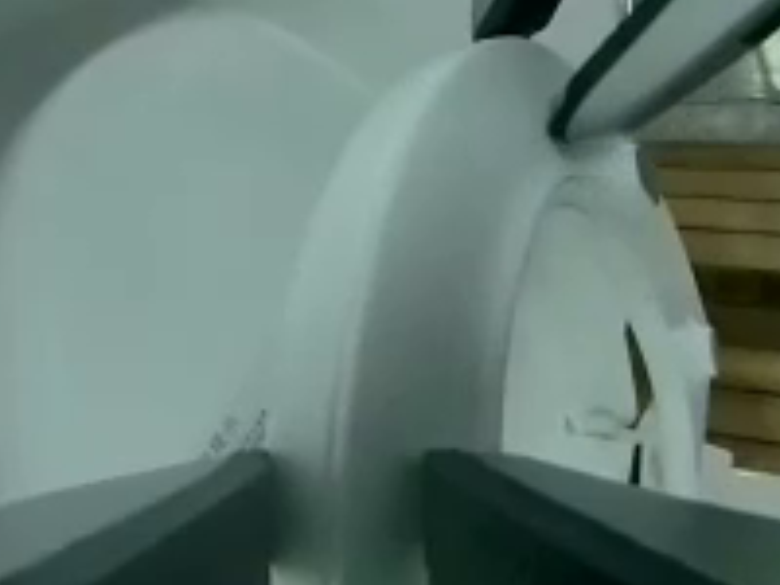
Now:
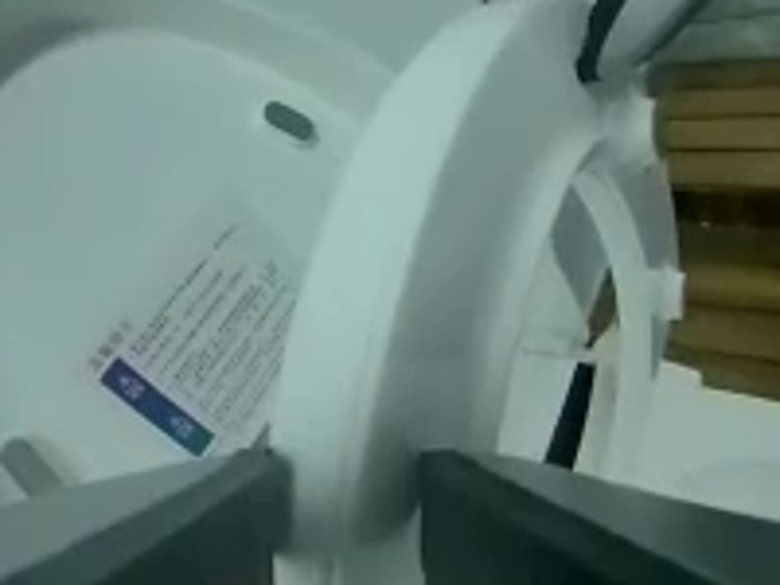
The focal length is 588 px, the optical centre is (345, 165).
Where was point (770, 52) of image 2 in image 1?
[737, 138]
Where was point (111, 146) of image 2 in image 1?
[221, 165]
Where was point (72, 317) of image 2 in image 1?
[163, 409]
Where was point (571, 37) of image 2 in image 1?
moved
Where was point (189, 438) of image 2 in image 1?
hidden
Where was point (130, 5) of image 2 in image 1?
out of view
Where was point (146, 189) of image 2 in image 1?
[259, 228]
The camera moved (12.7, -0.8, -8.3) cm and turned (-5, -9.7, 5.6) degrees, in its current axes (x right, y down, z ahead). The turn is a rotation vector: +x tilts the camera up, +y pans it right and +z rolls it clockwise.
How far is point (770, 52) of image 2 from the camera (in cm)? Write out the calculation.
Same point in image 1: (737, 138)
Lens distortion: too large to triangulate
Depth ≈ 100.0 cm
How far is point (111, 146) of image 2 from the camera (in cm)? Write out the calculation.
Same point in image 1: (221, 165)
Lens distortion: too large to triangulate
Depth ≈ 33.5 cm
